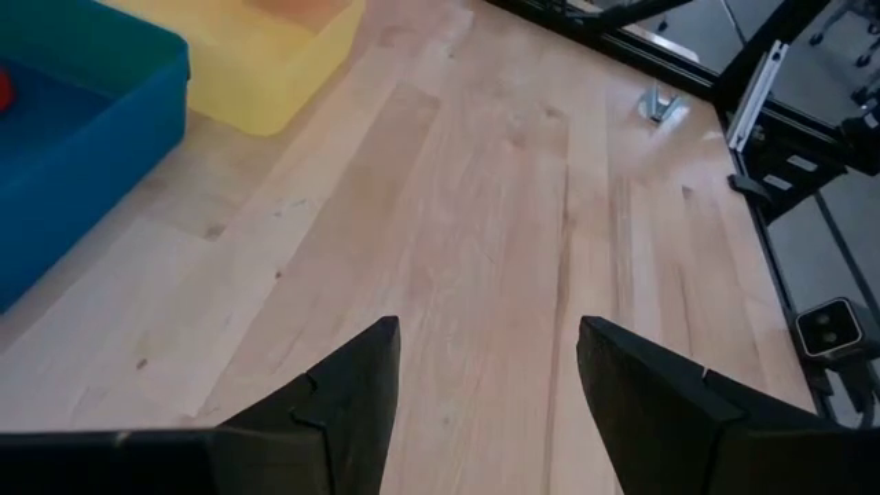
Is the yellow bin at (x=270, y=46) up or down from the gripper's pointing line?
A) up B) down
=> A)
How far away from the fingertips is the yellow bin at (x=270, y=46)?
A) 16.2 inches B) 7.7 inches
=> A)
